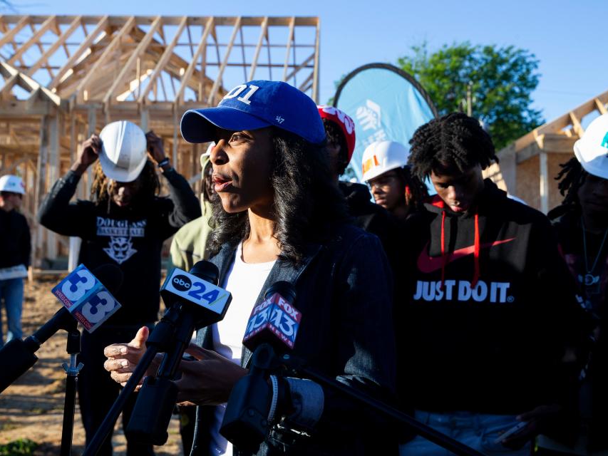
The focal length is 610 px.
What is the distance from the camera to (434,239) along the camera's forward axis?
2.53 metres

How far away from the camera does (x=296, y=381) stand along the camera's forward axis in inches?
51.6

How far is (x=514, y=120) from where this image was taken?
37.1 m

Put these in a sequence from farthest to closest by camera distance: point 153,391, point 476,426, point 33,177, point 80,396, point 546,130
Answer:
point 33,177 > point 546,130 > point 80,396 > point 476,426 > point 153,391

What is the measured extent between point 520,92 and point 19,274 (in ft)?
119

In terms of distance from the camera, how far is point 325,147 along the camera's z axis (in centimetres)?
188

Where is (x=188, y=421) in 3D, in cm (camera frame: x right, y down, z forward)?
(-56, 94, 298)

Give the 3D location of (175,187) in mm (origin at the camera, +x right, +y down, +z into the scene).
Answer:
(-840, -264, 4005)

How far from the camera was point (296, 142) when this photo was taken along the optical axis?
1.77m

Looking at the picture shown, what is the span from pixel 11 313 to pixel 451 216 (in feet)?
20.9

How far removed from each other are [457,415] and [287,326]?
1.43 meters

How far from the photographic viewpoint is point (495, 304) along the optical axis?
2348mm

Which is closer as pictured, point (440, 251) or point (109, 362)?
point (109, 362)

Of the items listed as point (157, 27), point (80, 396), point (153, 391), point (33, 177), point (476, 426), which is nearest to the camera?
point (153, 391)

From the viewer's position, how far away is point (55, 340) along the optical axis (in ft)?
30.8

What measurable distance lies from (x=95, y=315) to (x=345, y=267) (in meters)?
0.73

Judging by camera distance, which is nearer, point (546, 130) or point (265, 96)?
point (265, 96)

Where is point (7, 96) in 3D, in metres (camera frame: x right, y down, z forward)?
(-6.53, -2.89, 13.48)

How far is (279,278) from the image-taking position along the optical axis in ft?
5.59

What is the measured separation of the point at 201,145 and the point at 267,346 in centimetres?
1444

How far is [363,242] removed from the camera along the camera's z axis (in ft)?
5.50

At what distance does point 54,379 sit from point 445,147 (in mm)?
6412

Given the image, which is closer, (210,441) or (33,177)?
(210,441)
